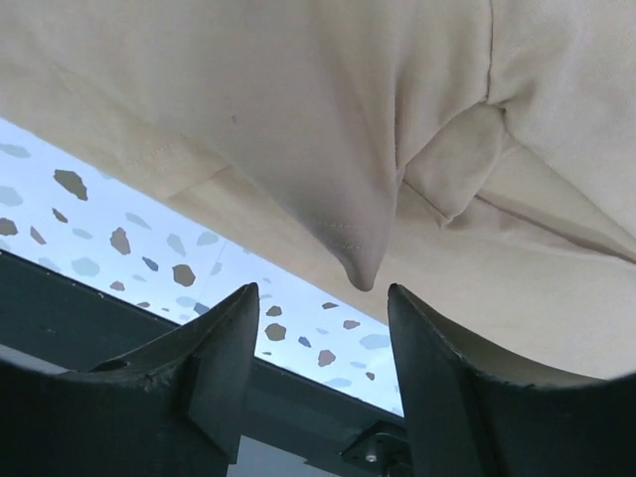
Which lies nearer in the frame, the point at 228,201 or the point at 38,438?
the point at 38,438

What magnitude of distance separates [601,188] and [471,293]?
0.081 metres

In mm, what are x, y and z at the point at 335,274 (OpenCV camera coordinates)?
(5, 16, 215)

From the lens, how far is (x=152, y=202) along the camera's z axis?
207 mm

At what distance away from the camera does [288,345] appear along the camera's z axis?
27.0 centimetres

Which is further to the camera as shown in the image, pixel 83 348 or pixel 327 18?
pixel 83 348

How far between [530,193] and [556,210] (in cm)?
1.7

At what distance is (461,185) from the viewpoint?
5.84 inches

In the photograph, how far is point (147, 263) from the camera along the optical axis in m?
0.237

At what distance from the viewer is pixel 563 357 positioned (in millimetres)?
240

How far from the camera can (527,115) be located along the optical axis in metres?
0.136

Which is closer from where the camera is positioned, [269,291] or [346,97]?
[346,97]

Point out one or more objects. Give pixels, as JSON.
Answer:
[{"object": "shirt", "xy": [298, 119]}]

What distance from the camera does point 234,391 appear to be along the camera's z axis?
107 mm

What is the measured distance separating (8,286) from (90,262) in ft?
0.245

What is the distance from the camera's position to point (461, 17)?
0.117 meters

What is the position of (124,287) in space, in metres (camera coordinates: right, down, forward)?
(-0.131, 0.028, 0.254)

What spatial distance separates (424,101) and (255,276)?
5.56 inches
